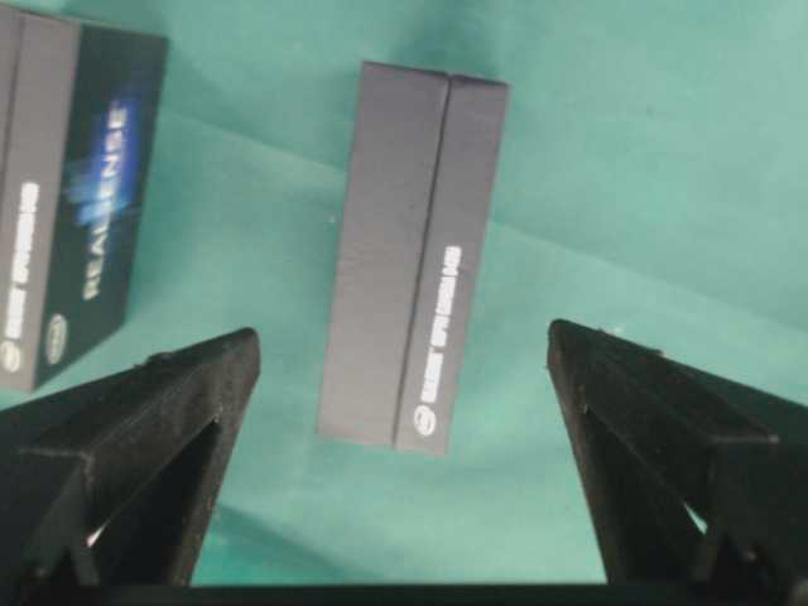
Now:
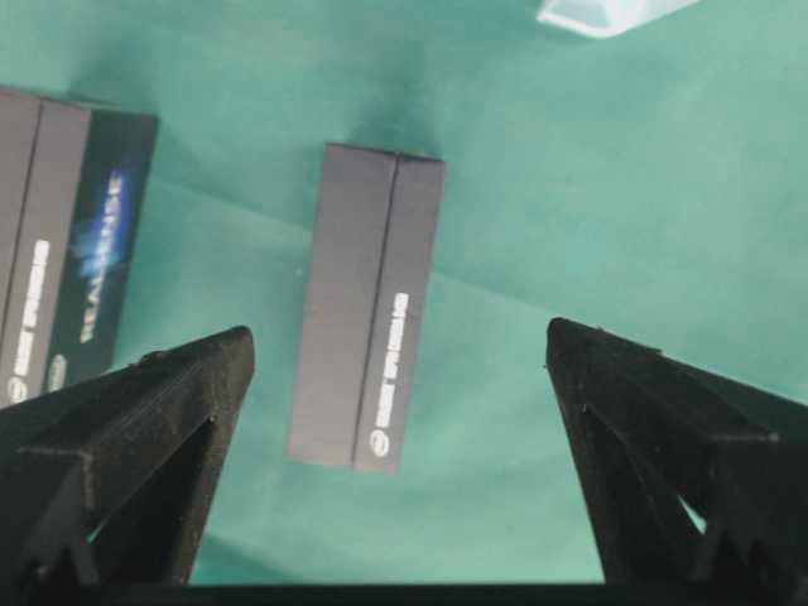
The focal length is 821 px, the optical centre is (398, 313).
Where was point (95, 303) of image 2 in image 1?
[99, 255]
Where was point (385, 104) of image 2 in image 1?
[433, 20]
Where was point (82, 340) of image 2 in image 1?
[85, 297]
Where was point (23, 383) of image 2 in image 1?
[16, 347]
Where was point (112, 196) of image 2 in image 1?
[115, 131]
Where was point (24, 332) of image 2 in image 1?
[14, 290]
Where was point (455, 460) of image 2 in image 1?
[509, 433]
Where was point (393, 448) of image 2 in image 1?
[440, 426]
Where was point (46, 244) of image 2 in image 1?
[34, 187]
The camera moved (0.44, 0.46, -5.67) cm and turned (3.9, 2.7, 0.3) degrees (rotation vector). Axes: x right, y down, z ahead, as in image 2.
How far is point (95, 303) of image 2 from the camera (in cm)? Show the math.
Match in image 1: (99, 255)
Lens distortion: small
Corrected for the turn = (99, 255) rotated by (-3.9, -2.7, -0.3) degrees = (55, 312)
Parallax in x = 55 − 95 = -40 px
Pixels from centre = 55 − 398 = -343 px
Depth = (focal length × move right − pixels from centre × move ahead) / parallax = (821 × 0.44 − (-343) × (-5.67)) / (-40) = (361.24 − 1944.81) / (-40) = -1583.57 / (-40) = 39.6 cm
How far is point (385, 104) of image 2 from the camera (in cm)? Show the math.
Match in image 1: (433, 20)
Lens distortion: small
Corrected for the turn = (433, 20) rotated by (-3.9, -2.7, -0.3) degrees = (393, 82)
Parallax in y = 82 − 104 = -22 px
Pixels from centre = 82 − 313 = -231 px
Depth = (focal length × move down − pixels from centre × move ahead) / parallax = (821 × 0.46 − (-231) × (-5.67)) / (-22) = (377.66 − 1309.77) / (-22) = -932.11 / (-22) = 42.4 cm
